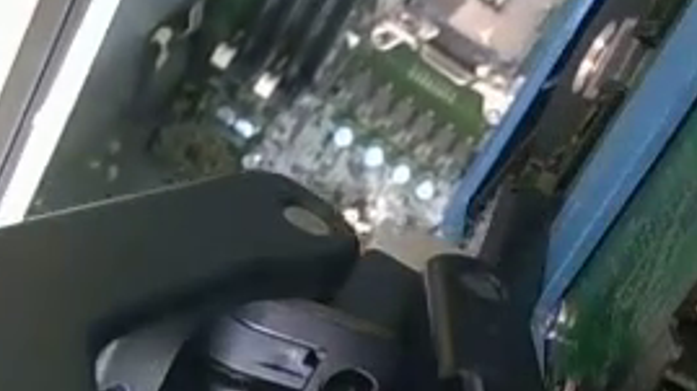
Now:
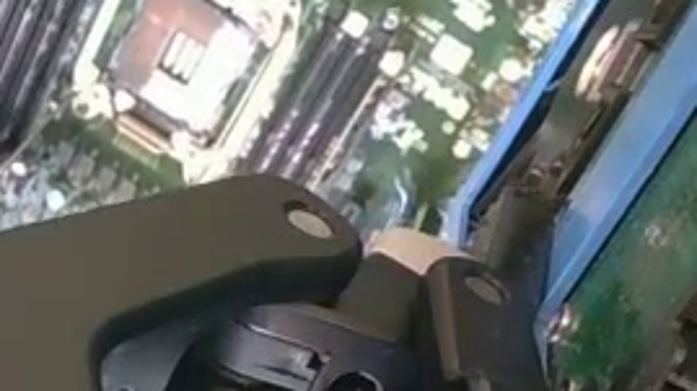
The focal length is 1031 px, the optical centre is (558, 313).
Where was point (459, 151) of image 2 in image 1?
out of view
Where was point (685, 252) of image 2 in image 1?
moved
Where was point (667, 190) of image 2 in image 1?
moved
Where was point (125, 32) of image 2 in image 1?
out of view
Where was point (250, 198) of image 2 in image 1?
on the gripper
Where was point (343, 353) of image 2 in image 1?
moved
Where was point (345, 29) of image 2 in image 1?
out of view
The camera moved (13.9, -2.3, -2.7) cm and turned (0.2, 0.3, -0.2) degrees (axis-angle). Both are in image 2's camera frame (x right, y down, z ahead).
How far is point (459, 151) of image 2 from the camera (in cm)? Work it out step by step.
Same point in image 1: out of view, so can't triangulate
Depth: about 46.2 cm
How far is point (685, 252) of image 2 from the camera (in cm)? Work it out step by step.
Same point in image 1: it moved, so can't triangulate
Depth: about 10.9 cm
